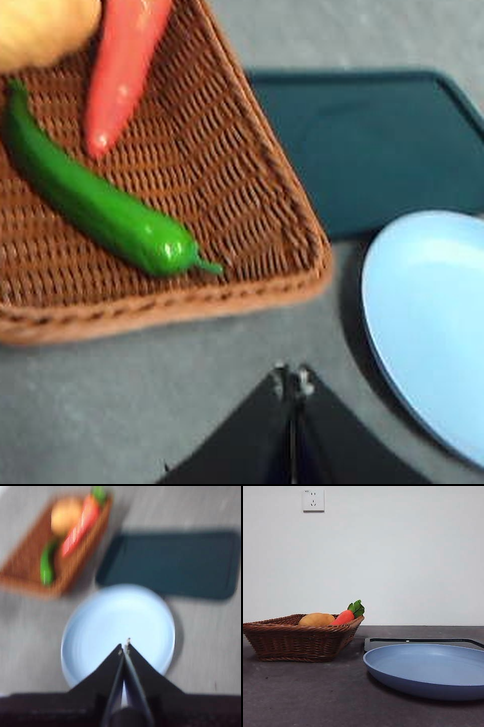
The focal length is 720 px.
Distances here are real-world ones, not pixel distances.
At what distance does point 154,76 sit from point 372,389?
253 millimetres

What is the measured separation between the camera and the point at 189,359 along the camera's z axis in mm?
390

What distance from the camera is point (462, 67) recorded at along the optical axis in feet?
2.296

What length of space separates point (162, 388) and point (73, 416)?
0.154ft

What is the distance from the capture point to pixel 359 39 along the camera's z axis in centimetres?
65.7

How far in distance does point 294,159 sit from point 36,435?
267 mm

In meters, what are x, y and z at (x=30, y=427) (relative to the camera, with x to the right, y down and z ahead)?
(-0.096, 0.085, 0.338)

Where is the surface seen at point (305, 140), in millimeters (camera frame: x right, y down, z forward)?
(47, -76, 534)

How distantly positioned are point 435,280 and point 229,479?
434mm

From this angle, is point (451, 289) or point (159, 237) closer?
point (159, 237)

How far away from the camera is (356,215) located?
0.505m

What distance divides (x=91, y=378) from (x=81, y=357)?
0.47 inches

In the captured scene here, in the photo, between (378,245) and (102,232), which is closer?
(102,232)

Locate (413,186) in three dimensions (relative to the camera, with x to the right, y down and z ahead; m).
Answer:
(0.133, -0.043, 0.550)

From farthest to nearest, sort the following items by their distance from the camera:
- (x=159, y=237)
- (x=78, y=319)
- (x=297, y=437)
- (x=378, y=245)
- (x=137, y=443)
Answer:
(x=378, y=245)
(x=159, y=237)
(x=137, y=443)
(x=78, y=319)
(x=297, y=437)

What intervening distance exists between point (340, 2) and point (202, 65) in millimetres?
271

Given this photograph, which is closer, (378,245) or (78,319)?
(78,319)

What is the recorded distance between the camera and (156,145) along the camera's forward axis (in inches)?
18.10

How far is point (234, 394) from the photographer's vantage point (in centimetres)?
38.8

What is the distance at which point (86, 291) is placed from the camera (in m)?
0.381

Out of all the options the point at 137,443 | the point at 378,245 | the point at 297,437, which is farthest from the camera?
the point at 378,245

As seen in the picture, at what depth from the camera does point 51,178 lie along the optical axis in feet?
1.282

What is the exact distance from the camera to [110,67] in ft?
1.444
